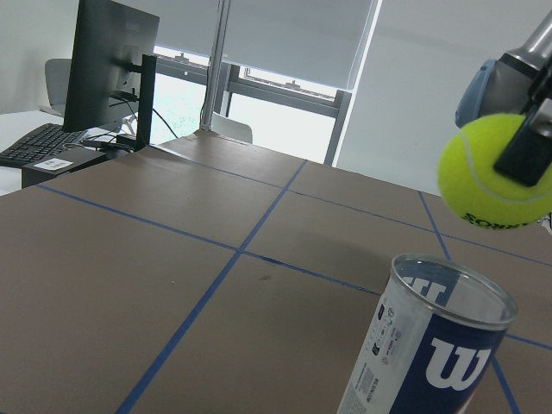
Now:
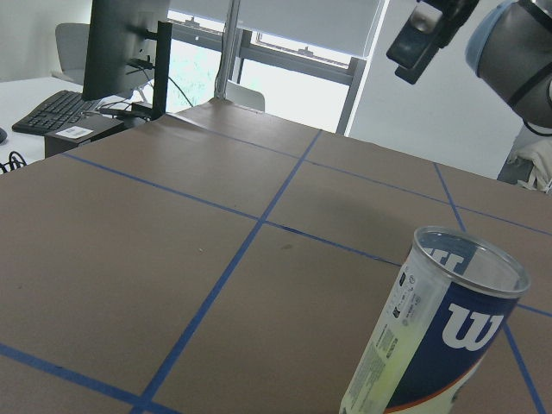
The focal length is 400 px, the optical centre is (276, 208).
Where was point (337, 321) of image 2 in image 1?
[317, 357]
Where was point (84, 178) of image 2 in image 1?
[57, 210]
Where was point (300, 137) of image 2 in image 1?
[285, 167]
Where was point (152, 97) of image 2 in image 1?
[136, 129]
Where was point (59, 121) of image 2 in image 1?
[40, 153]
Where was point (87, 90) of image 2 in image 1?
[68, 122]
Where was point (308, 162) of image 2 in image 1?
[291, 192]
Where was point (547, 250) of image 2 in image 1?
[535, 278]
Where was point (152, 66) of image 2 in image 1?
[136, 99]
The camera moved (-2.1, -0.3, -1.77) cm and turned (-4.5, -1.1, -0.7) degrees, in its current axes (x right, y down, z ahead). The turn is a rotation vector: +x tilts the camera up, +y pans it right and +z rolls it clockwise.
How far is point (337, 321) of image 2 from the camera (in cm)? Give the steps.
Match in image 1: (317, 357)
Lens distortion: small
Without the rotation = (317, 357) rotated by (4.5, 1.1, 0.7) degrees = (322, 323)
Parallax in x = 322 − 337 = -15 px
Pixels from centre = 322 − 276 = 46 px
Depth = (focal length × move right − pixels from centre × move ahead) ÷ parallax = (400 × (-2.1) − 46 × (-1.77)) ÷ (-15) = (-840 − (-81.42)) ÷ (-15) = -758.58 ÷ (-15) = 50.6 cm
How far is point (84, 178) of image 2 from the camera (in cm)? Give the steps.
Match in image 1: (57, 210)
Lens distortion: small
Without the rotation = (57, 210) rotated by (4.5, 1.1, 0.7) degrees = (66, 176)
Parallax in x = 66 − 84 = -18 px
Pixels from centre = 66 − 276 = -210 px
Depth = (focal length × move right − pixels from centre × move ahead) ÷ parallax = (400 × (-2.1) − (-210) × (-1.77)) ÷ (-18) = (-840 − 371.7) ÷ (-18) = -1211.7 ÷ (-18) = 67.3 cm
